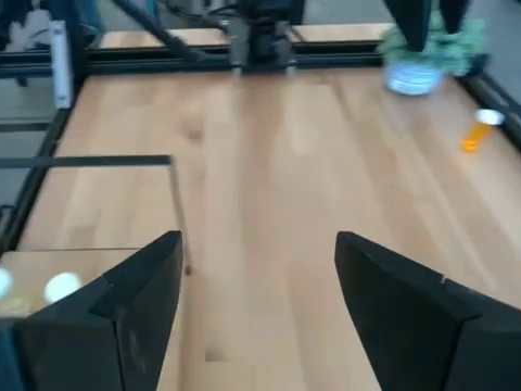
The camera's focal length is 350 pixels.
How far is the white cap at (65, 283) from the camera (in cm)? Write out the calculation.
Real size ≈ 2.7 cm
Edge pixels: (45, 294), (77, 277)
Apparent size = sqrt((77 - 45)^2 + (294 - 277)^2) = 36 px
Distance from the camera = focal length * real size / apparent size = 350 * 2.7 / 36 = 26.3 cm
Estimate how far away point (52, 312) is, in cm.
6.1
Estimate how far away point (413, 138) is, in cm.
55.8
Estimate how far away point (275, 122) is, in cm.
59.0
